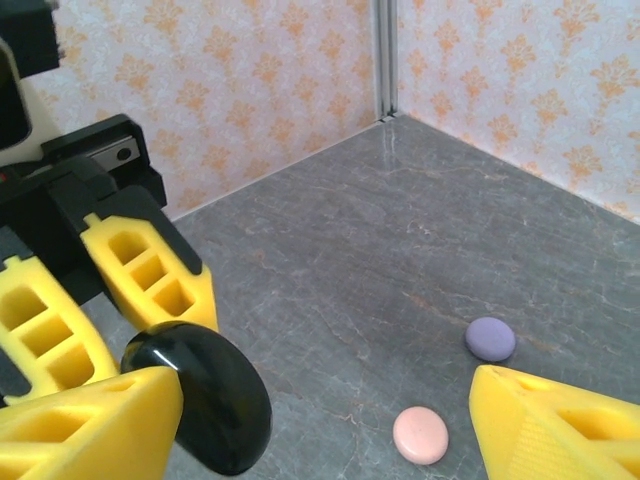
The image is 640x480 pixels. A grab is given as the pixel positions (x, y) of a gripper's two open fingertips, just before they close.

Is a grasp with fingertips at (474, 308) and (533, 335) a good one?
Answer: No

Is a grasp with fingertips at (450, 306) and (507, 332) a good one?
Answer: No

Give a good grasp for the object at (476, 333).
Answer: [[455, 332], [524, 355]]

